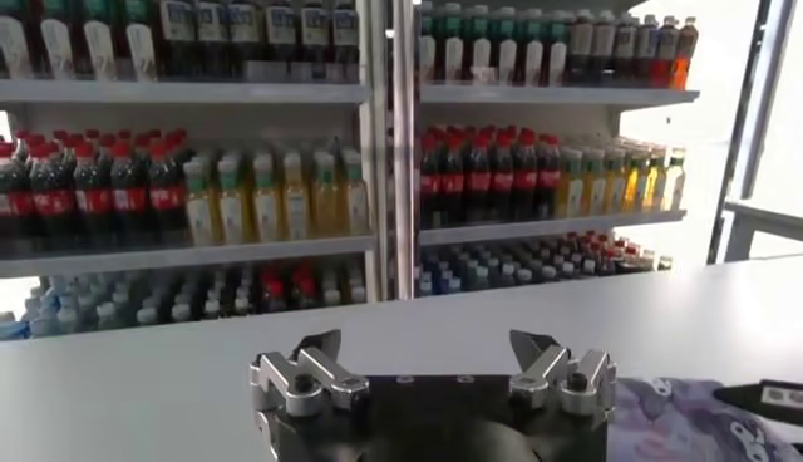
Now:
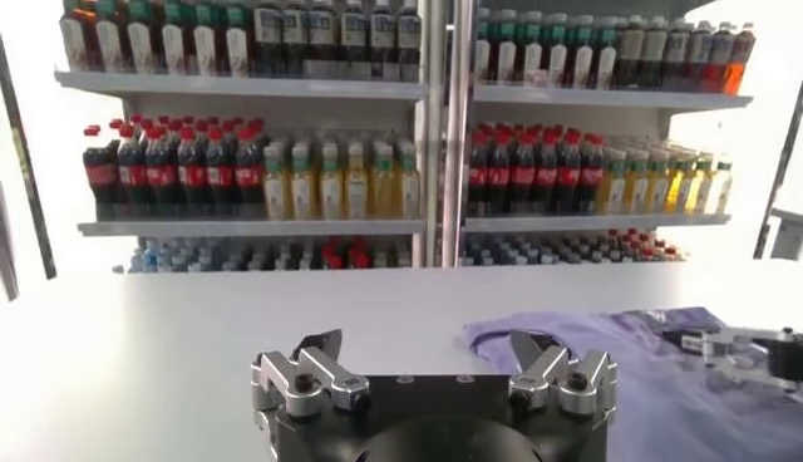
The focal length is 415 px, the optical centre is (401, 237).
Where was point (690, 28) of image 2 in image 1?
[637, 22]
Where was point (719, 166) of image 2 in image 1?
[671, 161]
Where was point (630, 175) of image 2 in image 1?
[587, 175]
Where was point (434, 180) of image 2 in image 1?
[384, 190]
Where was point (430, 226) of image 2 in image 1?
[383, 241]
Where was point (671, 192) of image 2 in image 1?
[628, 191]
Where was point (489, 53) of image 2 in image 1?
[435, 50]
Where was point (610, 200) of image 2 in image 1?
[569, 202]
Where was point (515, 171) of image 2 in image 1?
[469, 176]
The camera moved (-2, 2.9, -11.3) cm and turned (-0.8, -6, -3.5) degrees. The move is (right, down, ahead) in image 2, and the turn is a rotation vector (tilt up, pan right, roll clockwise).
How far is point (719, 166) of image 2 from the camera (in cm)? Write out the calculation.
Match in image 1: (671, 161)
Lens distortion: small
Corrected for the turn = (671, 161) rotated by (0.8, 6, 3.5) degrees = (743, 168)
Shift in x = 743 − 719 = 24 px
Pixels from centre = 743 − 401 = 342 px
Depth = (focal length × move right − pixels from centre × move ahead) / shift = (415 × (-2) − 342 × (-11.3)) / 24 = (-830 − (-3864.6)) / 24 = 3034.6 / 24 = 126.4 cm
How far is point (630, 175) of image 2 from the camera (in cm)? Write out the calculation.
Match in image 1: (587, 175)
Lens distortion: small
Corrected for the turn = (587, 175) rotated by (0.8, 6, 3.5) degrees = (646, 179)
Shift in x = 646 − 630 = 16 px
Pixels from centre = 646 − 401 = 245 px
Depth = (focal length × move right − pixels from centre × move ahead) / shift = (415 × (-2) − 245 × (-11.3)) / 16 = (-830 − (-2768.5)) / 16 = 1938.5 / 16 = 121.2 cm
